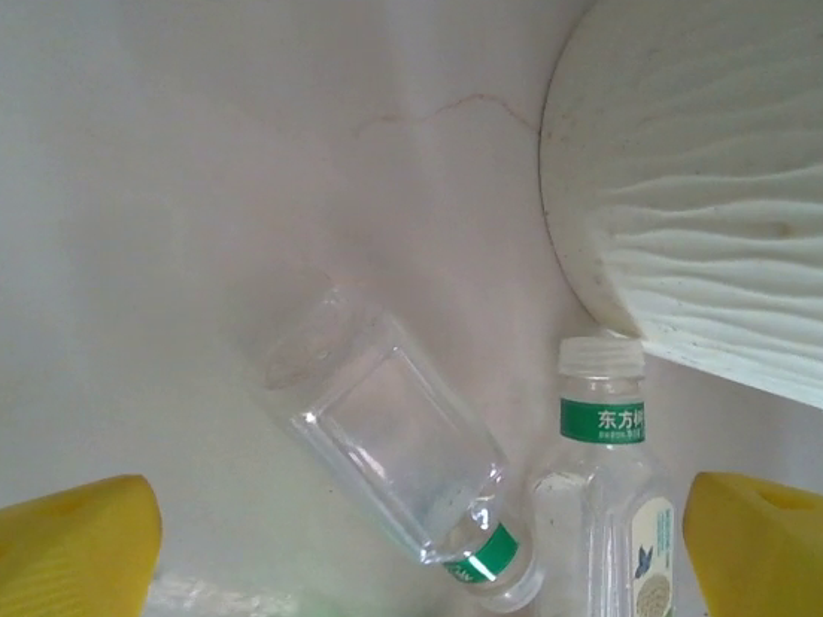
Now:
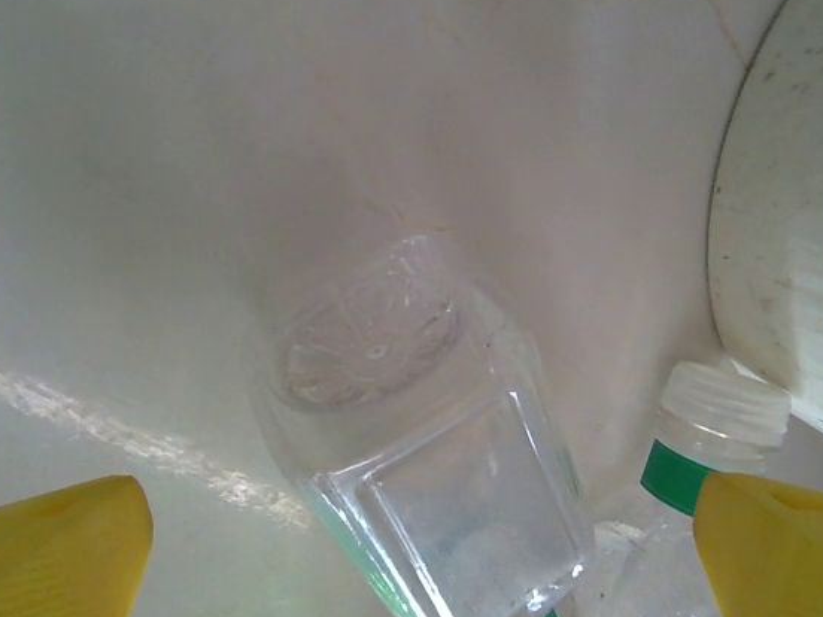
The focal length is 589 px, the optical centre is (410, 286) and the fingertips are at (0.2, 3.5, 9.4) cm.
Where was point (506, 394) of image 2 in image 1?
[391, 349]
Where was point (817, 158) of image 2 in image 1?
[584, 178]
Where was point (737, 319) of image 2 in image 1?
[590, 297]
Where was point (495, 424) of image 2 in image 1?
[392, 371]
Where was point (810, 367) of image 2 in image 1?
[636, 313]
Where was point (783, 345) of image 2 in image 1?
[617, 304]
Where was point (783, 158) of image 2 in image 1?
[569, 183]
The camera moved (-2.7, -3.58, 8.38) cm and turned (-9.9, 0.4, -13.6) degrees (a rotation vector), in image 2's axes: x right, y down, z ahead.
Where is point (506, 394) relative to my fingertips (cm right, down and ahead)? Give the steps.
Match in image 1: (391, 349)
Lens distortion: small
Corrected for the turn = (391, 349) rotated by (9.9, -0.4, 13.6) degrees = (385, 241)
Parallax in y = 241 - 394 = -153 px
Pixels from centre = 241 - 286 = -45 px
Depth = (focal length * move down - pixels from centre * move ahead) / parallax = (589 * (-3.58) - (-45) * 8.38) / (-153) = (-2108.62 - (-377.1)) / (-153) = -1731.52 / (-153) = 11.3 cm
Right of the camera = (x - centre x) * depth / focal length = (506 - 410) * 11.3 / 589 = 1.8 cm
Down from the camera = (y - centre y) * depth / focal length = (394 - 286) * 11.3 / 589 = 2.1 cm
From the fingertips = (right, down, depth) - fingertips = (1.8, 2.1, 11.3) - (0.2, 3.5, 9.4) = (1.6, -1.4, 1.9) cm
Between the fingers? no
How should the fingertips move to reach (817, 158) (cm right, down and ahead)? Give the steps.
Match in image 1: (584, 178)
Lens distortion: small
Corrected for the turn = (584, 178) rotated by (9.9, -0.4, 13.6) degrees = (620, 116)
Parallax in x = 620 - 817 = -197 px
Pixels from centre = 620 - 410 = 210 px
Depth = (focal length * move right - pixels from centre * move ahead) / parallax = (589 * (-2.7) - 210 * 8.38) / (-197) = (-1590.3 - 1759.8) / (-197) = -3350.1 / (-197) = 17.0 cm
Right of the camera: about 11.9 cm
Down from the camera: about -3.8 cm
From the fingertips = (right, down, depth) - fingertips = (11.9, -3.8, 17.0) - (0.2, 3.5, 9.4) = (11.7, -7.3, 7.6) cm
Between the fingers? no
